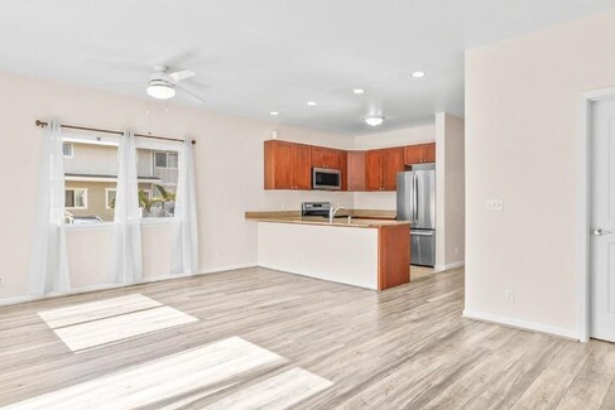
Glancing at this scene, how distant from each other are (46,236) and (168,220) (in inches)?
61.8

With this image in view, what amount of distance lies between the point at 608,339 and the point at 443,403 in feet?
6.12

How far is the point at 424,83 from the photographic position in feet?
15.5

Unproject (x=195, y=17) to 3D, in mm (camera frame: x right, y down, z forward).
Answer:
(-912, -1549, 3174)

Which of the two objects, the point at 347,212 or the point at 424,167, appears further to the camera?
the point at 347,212

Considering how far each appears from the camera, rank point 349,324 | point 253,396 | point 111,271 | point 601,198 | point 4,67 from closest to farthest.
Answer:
point 253,396 < point 601,198 < point 349,324 < point 4,67 < point 111,271

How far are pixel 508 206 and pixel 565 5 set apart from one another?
5.61 feet

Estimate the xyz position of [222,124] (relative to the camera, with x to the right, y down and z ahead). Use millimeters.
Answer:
(-1447, -1404, 6650)

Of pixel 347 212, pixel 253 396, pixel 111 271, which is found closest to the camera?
pixel 253 396

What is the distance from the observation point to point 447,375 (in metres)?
2.49

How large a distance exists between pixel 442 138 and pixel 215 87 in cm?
371

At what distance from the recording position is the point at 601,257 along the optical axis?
9.67 ft

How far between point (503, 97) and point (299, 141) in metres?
4.74

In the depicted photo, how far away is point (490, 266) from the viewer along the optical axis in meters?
3.56

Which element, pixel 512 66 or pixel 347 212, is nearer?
pixel 512 66

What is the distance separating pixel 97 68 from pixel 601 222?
539 cm

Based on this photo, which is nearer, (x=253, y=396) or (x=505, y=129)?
(x=253, y=396)

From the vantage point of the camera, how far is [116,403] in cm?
236

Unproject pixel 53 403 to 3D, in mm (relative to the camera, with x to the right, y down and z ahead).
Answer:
(-1537, 1213, 2400)

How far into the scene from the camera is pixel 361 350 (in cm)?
300

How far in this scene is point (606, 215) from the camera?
2909 mm

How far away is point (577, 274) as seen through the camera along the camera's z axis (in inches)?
117

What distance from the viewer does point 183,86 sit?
511 cm
